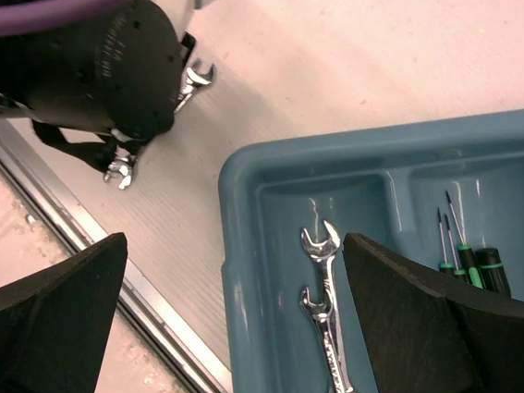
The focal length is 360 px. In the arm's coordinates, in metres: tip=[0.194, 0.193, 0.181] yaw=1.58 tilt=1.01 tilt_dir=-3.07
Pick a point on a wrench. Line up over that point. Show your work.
Wrench: at (321, 251)
Where the gripper would land: (251, 244)
Offset right in the image ≈ 0.057 m
Offset up in the image ≈ -0.008 m
Image right, in the arm's axes = (cos(yaw), sin(yaw)) = (cos(1.58), sin(1.58)) = (-0.009, 1.000)
Image up, in the arm's axes = (-sin(yaw), cos(yaw)) = (-1.000, -0.009)
Move = offset right × image right + offset up × image up = 0.057 × (-0.009, 1.000) + (-0.008) × (-1.000, -0.009) = (0.007, 0.057) m
Goal = tip + move = (0.194, 0.193) + (0.007, 0.057) = (0.201, 0.250) m
Length of the move = √(0.007² + 0.057²) = 0.057 m
Lined up before moving (within 0.02 m)? 0.057 ≥ 0.02, so no
